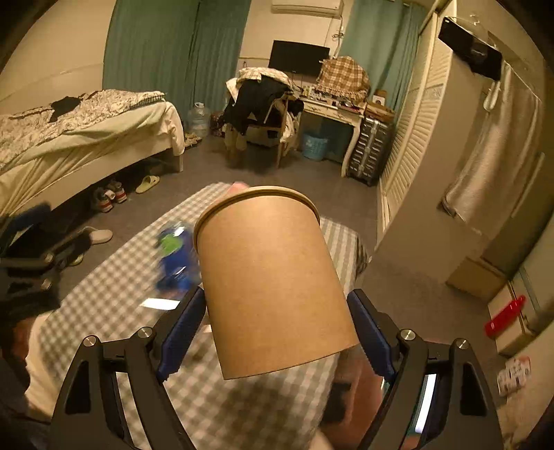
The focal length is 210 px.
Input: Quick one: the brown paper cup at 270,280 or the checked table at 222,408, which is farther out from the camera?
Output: the checked table
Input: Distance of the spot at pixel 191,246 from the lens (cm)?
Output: 27.4 centimeters
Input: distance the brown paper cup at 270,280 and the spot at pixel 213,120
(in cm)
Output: 294.0 centimeters
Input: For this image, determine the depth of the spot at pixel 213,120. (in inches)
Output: 97.3 inches
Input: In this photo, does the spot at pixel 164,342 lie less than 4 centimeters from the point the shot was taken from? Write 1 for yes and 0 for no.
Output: 0
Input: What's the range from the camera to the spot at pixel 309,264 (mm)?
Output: 97 millimeters
